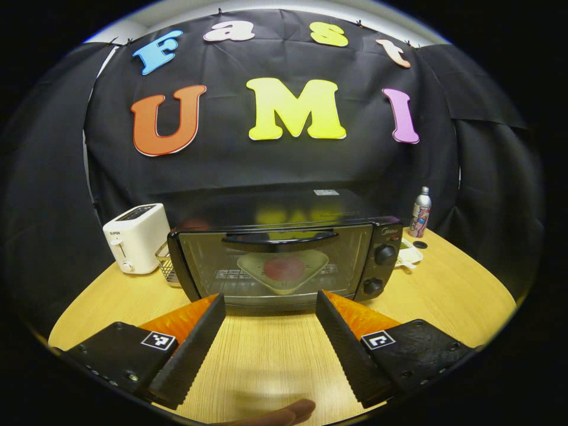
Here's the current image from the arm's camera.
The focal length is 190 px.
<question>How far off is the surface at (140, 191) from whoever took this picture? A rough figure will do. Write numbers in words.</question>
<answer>fifty-three centimetres</answer>
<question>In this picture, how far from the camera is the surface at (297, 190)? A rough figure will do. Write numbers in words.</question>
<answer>sixty-one centimetres</answer>
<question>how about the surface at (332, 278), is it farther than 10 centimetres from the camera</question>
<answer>yes</answer>
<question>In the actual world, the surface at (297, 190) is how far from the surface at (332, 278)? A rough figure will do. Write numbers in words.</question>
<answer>forty centimetres</answer>
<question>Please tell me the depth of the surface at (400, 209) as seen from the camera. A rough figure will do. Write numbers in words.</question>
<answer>seventy centimetres</answer>
